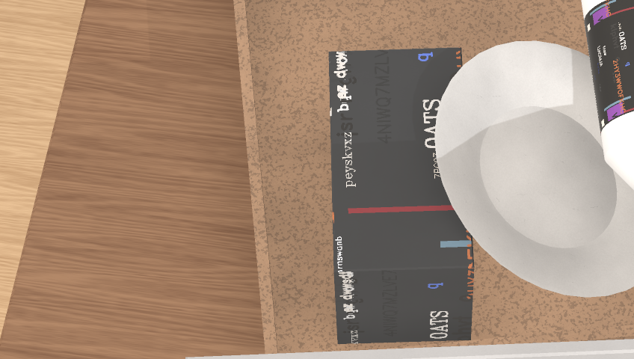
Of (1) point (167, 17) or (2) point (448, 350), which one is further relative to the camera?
(1) point (167, 17)

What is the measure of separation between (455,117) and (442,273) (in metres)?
0.083

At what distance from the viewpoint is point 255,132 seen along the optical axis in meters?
1.239

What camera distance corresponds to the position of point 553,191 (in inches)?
48.84

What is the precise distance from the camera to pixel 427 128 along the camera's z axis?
1.231 m

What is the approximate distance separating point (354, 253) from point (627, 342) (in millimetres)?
217

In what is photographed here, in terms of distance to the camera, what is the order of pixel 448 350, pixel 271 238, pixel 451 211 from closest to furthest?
pixel 448 350, pixel 451 211, pixel 271 238

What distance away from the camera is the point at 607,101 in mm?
1222

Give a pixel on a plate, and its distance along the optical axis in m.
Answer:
(536, 169), 1.242 m

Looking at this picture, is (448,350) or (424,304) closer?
(448,350)

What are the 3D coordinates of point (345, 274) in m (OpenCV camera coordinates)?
(0.014, 0.046, 1.192)

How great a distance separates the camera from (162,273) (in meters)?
1.285

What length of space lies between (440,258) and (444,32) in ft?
0.667

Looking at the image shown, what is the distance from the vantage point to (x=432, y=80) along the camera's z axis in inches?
49.05

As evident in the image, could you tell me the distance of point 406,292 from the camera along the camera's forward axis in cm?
120.8

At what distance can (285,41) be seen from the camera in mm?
1355

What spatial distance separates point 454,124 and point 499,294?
0.102 m

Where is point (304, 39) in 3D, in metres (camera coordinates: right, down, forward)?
(-0.007, -0.078, 1.355)
